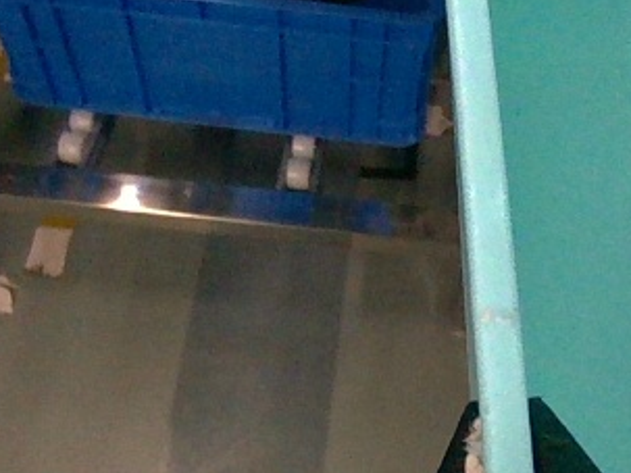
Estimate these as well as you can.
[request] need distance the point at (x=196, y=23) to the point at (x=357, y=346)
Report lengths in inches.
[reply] 16
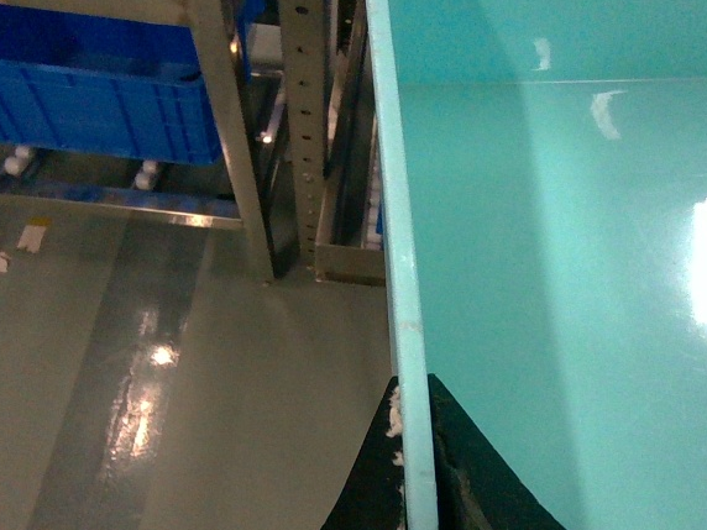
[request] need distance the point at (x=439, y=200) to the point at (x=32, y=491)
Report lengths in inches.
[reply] 37
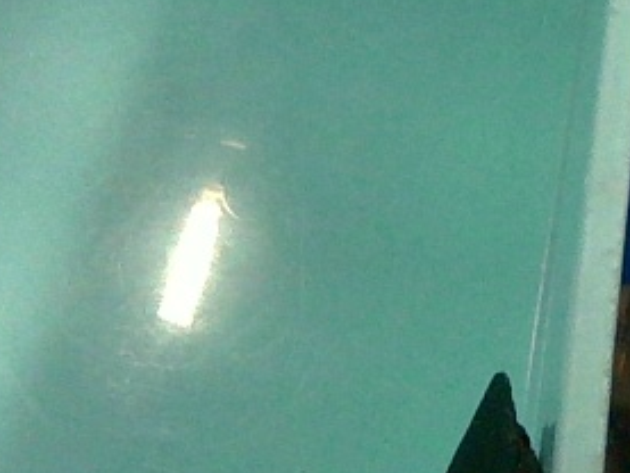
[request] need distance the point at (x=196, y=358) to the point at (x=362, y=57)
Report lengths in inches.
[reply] 3
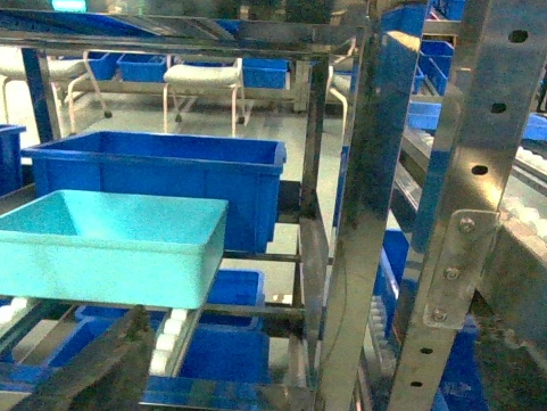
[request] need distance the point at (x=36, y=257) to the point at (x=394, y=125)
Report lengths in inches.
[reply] 21
